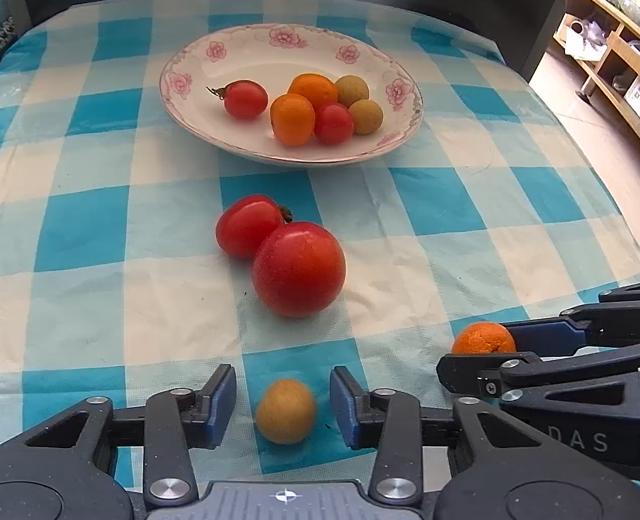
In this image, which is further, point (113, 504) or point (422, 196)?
point (422, 196)

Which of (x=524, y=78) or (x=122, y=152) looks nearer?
(x=122, y=152)

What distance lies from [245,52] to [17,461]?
31.4 centimetres

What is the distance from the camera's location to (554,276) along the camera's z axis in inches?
8.92

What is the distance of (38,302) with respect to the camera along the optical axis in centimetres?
15.8

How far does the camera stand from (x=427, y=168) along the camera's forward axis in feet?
0.856

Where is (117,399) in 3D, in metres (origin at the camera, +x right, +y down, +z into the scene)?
(-0.089, 0.061, 0.145)

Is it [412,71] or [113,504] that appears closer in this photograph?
[113,504]

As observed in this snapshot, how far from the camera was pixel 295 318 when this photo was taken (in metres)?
0.185

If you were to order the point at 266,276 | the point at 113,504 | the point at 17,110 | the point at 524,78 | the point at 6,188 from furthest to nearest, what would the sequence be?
the point at 524,78, the point at 17,110, the point at 6,188, the point at 266,276, the point at 113,504

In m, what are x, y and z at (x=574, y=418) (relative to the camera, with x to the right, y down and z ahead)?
(0.070, 0.041, 0.081)

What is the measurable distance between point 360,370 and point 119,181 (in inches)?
6.96

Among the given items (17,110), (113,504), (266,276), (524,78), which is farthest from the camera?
(524,78)

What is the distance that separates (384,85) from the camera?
279 millimetres

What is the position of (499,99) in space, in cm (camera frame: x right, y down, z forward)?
(18.2, -16.3, 33.3)

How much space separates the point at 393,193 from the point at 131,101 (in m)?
0.206

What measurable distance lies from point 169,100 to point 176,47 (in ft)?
0.454

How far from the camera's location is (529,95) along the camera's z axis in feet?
1.145

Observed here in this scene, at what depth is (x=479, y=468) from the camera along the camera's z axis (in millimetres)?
65

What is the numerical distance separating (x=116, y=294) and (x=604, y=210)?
37.2 cm

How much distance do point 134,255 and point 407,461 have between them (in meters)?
0.169

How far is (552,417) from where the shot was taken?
8.9 cm

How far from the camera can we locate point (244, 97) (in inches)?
9.18
